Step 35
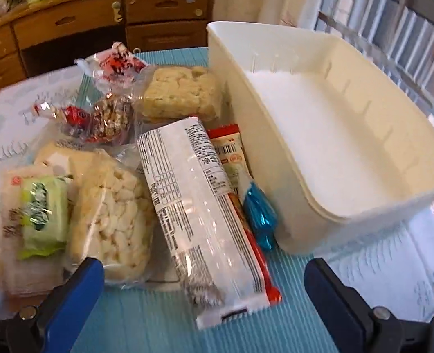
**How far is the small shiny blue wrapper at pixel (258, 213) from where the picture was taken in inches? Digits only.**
6.5

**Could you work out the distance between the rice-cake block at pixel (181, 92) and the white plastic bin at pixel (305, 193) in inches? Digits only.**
6.1

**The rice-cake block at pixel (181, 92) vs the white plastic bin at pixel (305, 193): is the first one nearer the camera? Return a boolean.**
False

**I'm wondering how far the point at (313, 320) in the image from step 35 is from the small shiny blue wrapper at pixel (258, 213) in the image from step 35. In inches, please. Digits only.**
4.3

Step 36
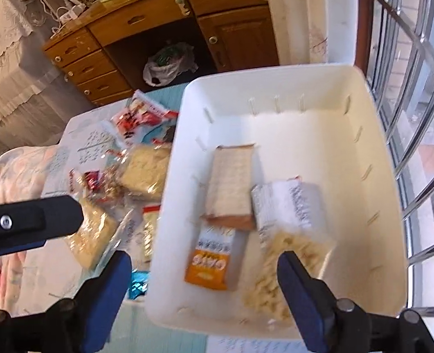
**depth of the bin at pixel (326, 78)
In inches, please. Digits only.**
12.1

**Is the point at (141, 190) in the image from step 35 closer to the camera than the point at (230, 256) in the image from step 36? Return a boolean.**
True

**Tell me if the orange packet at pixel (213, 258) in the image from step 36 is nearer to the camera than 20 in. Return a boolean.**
True

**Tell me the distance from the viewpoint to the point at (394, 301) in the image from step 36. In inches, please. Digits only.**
6.6

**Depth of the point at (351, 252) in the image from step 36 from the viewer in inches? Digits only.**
10.2

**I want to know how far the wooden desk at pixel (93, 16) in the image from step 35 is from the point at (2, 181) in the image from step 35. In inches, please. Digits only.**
35.8

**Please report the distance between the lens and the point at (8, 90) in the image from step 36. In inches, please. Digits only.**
43.1

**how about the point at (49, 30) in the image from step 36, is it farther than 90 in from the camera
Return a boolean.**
False

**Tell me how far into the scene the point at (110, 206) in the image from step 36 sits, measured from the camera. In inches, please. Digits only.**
14.3

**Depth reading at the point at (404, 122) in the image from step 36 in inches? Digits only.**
30.1

